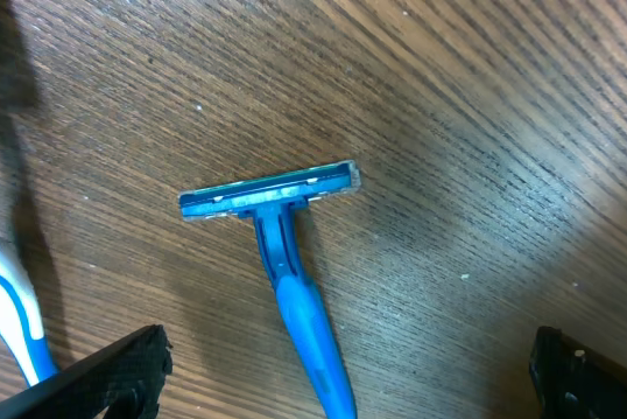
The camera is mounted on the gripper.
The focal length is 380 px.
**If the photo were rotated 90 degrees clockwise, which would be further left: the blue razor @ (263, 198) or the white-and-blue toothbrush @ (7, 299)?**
The white-and-blue toothbrush

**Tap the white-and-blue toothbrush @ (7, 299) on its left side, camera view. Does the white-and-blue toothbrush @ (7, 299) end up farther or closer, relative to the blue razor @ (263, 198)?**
Closer

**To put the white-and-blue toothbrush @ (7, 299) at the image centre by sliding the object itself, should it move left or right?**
Right

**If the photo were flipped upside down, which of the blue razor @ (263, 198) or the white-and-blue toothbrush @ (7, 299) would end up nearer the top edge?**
The white-and-blue toothbrush

